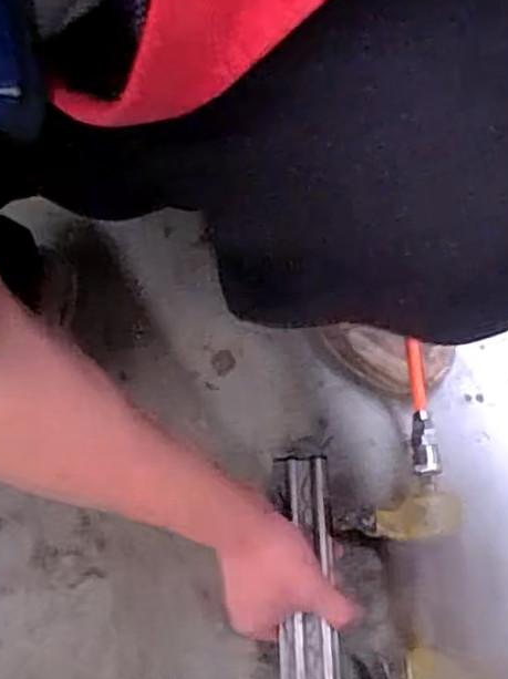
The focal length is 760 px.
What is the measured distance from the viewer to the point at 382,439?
62.8 cm

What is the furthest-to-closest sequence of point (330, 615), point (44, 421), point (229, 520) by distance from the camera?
point (330, 615) > point (229, 520) > point (44, 421)

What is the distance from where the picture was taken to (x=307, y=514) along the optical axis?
56.5 cm

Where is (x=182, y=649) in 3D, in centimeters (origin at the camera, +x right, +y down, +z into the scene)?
(-5.6, 24.0, 57.5)

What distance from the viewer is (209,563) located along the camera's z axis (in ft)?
1.983

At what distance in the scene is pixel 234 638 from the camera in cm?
57.3

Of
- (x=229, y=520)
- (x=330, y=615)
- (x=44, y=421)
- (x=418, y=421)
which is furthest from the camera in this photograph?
(x=418, y=421)

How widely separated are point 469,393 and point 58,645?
1.284 feet

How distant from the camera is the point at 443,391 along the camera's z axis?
640mm

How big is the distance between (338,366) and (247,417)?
91mm

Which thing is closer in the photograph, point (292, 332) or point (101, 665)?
point (101, 665)

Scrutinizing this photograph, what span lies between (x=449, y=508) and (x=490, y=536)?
0.076 metres

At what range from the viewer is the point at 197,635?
0.578 metres

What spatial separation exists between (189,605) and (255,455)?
13.1 cm

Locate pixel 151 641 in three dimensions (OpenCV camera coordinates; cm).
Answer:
(-8.0, 23.5, 57.7)

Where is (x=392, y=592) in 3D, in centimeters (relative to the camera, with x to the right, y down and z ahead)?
(10.8, 19.6, 57.7)

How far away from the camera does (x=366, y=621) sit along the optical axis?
1.887ft

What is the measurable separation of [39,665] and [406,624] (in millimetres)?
283

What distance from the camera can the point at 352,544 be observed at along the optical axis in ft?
1.919

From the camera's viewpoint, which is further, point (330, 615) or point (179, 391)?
point (179, 391)

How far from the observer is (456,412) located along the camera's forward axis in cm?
63.6

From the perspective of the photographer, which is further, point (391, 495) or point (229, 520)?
point (391, 495)

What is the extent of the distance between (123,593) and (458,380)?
329mm
